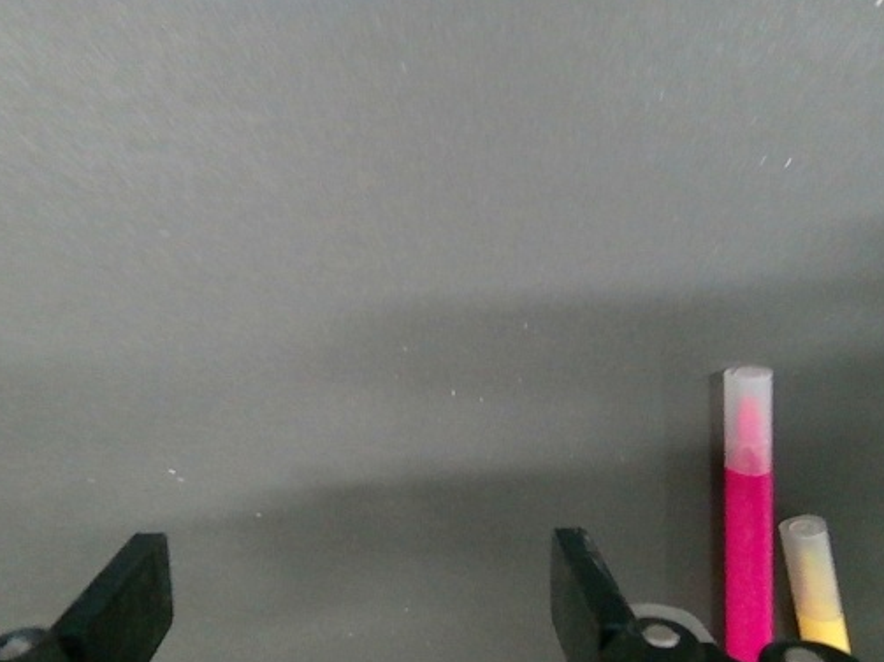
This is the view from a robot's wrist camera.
Operator: how far till the fingertips are even with the yellow pen
No need to be exact.
Robot: That'd be 8 centimetres.
Operator: Please find the distance between the pink marker and the gripper's fingertips. No need to be exact.
Robot: 15 centimetres.
Operator: In this picture, the yellow pen is left of the gripper or right?
Robot: Right, no doubt.
